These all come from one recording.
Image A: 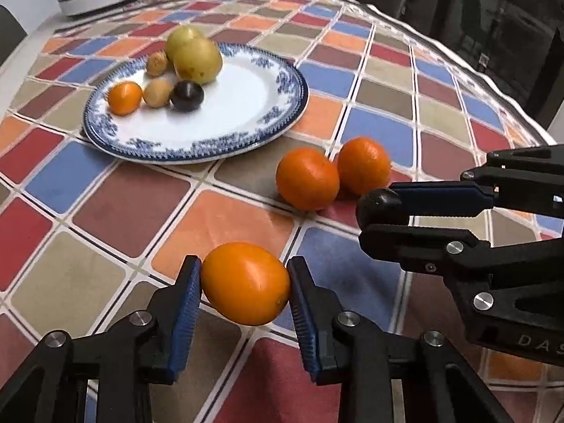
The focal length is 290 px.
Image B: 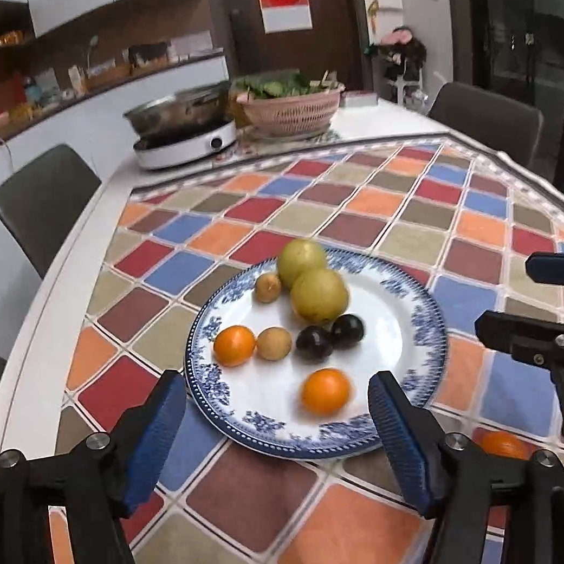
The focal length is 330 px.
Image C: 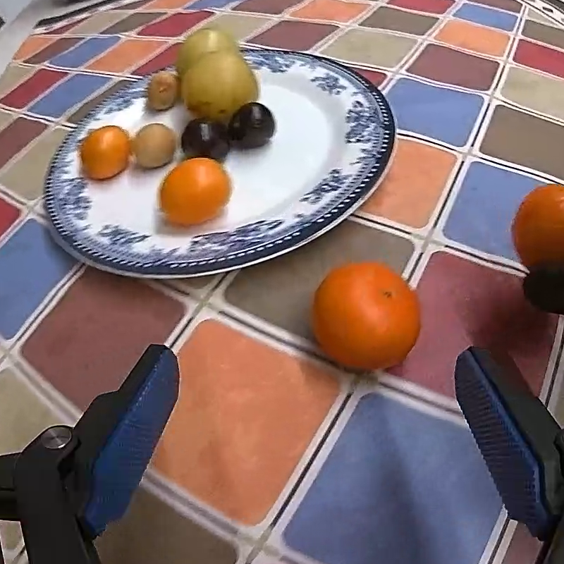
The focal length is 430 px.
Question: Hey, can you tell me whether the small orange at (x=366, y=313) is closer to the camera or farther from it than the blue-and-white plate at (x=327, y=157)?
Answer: Closer.

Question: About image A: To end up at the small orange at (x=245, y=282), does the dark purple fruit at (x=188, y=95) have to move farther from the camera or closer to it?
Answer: Closer.

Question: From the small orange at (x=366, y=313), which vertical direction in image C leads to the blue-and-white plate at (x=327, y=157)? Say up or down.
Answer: Up.

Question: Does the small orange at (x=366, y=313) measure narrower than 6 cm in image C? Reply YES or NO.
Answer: YES.

